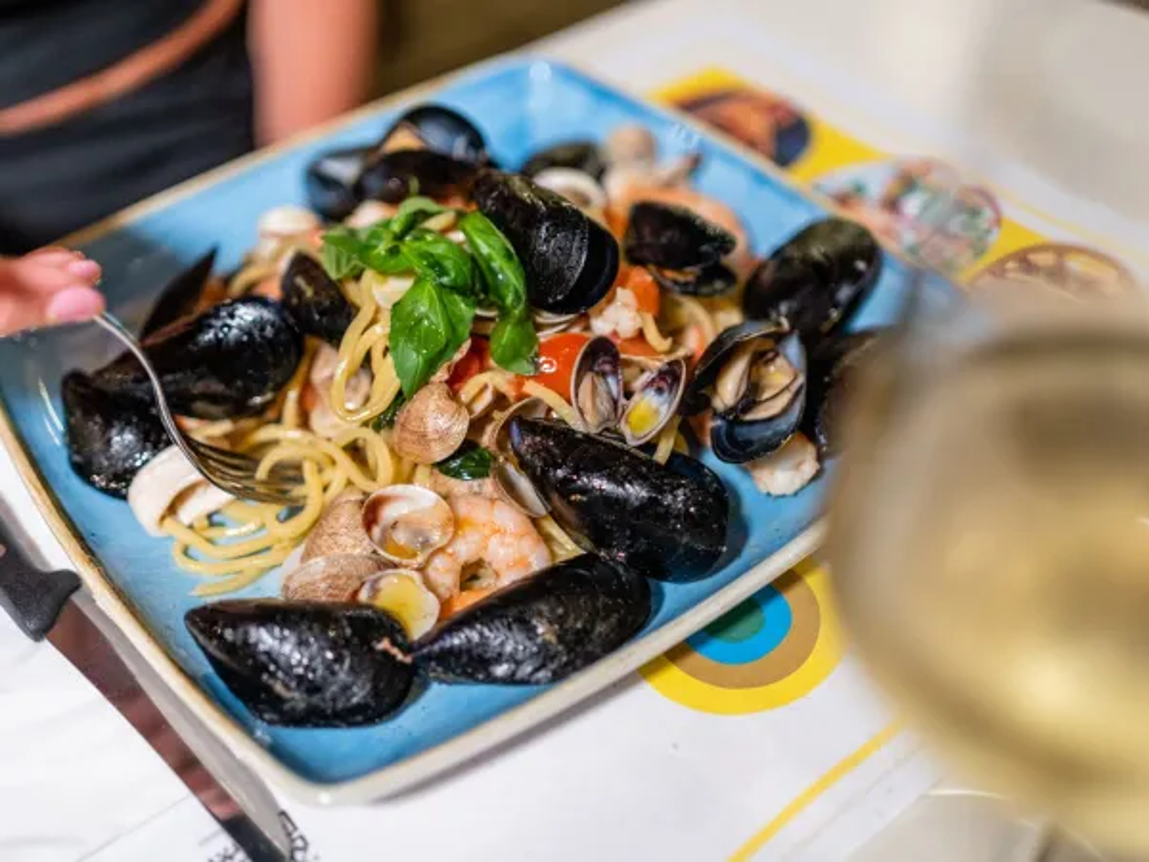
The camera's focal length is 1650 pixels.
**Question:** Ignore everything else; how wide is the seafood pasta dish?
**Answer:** The seafood pasta dish: about 8 inches.

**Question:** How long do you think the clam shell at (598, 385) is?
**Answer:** Best guess, 1 inch.

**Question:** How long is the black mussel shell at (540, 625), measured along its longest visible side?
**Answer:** Maybe 2 inches.

